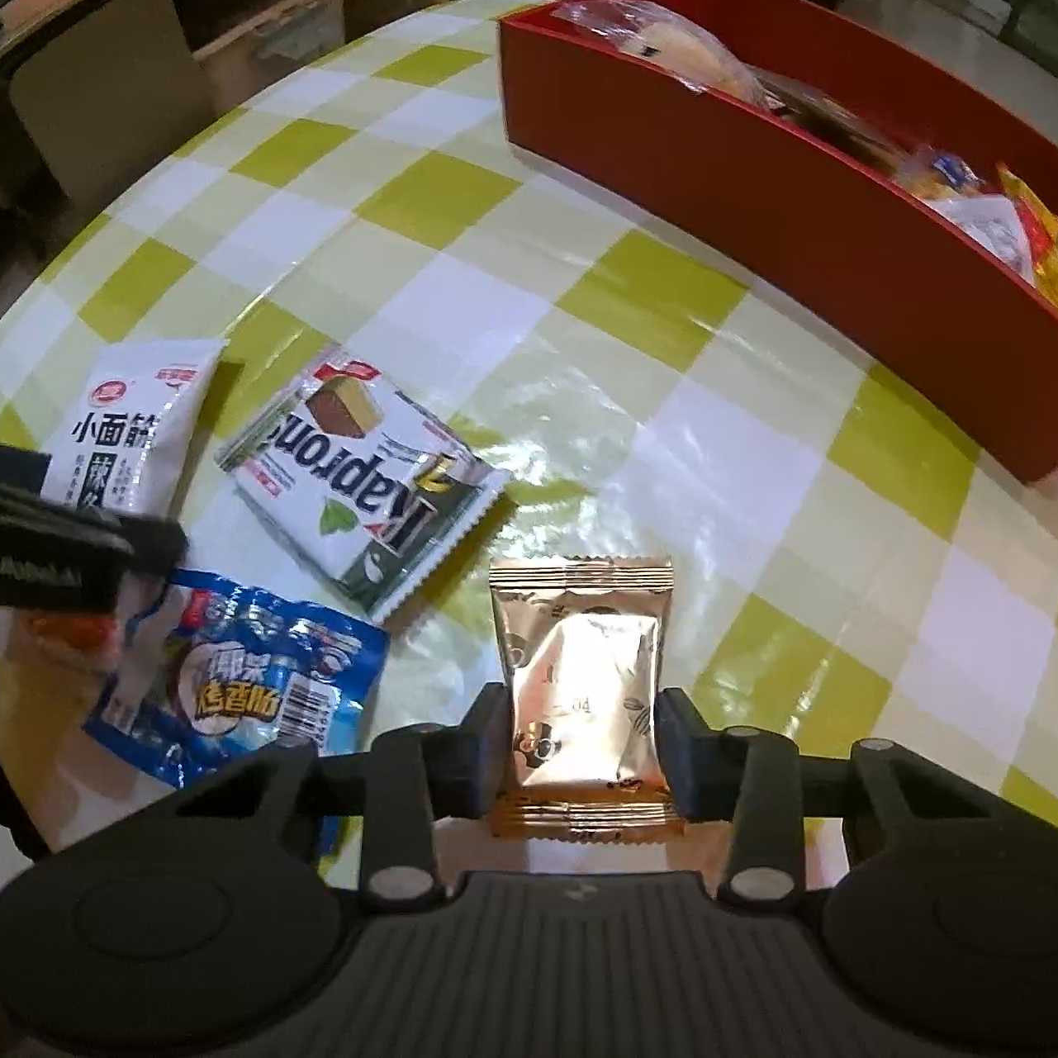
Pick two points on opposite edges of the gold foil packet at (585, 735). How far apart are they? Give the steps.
Actual size: about 6.8 cm
Opposite edges: (584, 558), (587, 840)
Size in the image = sqrt((587 - 584)^2 + (840 - 558)^2) = 282 px
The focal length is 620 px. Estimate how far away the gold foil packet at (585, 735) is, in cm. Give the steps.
Depth = focal length * actual size / size in the image = 620 * 6.8 / 282 = 15.0 cm
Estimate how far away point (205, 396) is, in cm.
20.0
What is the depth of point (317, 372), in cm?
19.1
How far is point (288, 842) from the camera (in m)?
0.063
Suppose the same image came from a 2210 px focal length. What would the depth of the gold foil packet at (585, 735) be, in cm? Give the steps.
Depth = focal length * actual size / size in the image = 2210 * 6.8 / 282 = 53.3 cm
